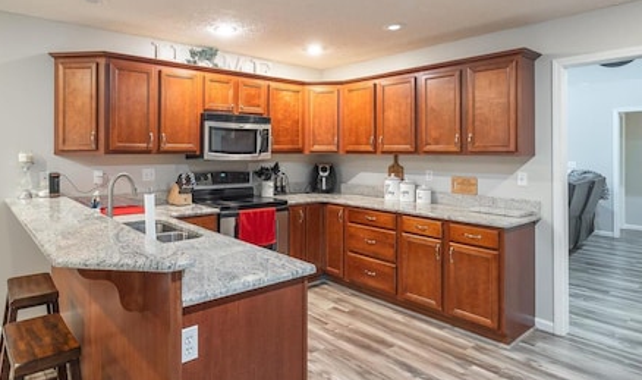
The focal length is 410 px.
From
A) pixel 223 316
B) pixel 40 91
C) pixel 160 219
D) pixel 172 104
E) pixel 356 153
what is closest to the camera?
pixel 223 316

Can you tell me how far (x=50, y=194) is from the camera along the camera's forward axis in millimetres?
3032

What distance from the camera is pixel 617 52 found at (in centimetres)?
325

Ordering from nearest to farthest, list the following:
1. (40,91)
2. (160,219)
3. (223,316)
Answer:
(223,316), (160,219), (40,91)

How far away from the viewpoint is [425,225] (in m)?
3.66

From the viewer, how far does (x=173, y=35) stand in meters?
3.61

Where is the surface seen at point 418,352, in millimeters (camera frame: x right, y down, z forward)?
(676, 1170, 3134)

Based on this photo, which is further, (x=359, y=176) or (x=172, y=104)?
(x=359, y=176)

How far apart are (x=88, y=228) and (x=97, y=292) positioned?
0.41 meters

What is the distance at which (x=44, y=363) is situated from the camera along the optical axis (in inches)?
61.3

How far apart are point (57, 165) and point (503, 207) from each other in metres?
3.91

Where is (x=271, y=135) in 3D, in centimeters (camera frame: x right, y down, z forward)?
(-56, -60, 441)

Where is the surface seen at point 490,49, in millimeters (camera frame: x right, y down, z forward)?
(1495, -1280, 3849)

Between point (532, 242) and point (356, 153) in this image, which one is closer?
point (532, 242)

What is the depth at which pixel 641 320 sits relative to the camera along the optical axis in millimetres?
3916

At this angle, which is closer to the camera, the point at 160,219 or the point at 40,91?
the point at 160,219

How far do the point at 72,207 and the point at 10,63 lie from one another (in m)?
1.48

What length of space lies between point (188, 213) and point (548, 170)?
3002 millimetres

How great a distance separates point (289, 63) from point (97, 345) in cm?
383

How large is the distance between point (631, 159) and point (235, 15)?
7893 millimetres

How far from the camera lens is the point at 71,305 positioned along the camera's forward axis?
2.41 meters

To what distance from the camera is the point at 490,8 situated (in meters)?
3.20

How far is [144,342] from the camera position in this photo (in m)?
1.51
